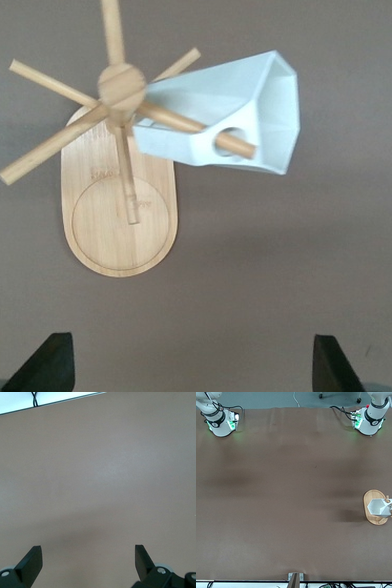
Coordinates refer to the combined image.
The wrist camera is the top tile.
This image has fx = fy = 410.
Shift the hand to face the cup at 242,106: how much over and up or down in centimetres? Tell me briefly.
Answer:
The offset is 2.4 cm right and 11.4 cm up.
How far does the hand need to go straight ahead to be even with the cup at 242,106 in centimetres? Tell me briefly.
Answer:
Approx. 9.4 cm.
